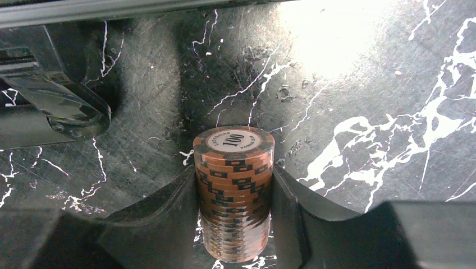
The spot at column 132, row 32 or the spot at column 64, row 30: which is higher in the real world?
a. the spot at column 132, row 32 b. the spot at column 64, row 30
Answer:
b
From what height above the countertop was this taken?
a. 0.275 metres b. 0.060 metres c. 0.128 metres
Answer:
c
